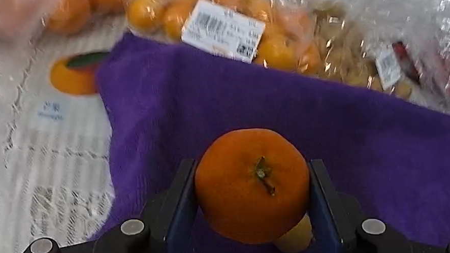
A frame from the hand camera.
distance camera to the orange seen at x=252, y=183 (millimeters): 99
the orange seen at x=252, y=183 - width (millimeters): 39
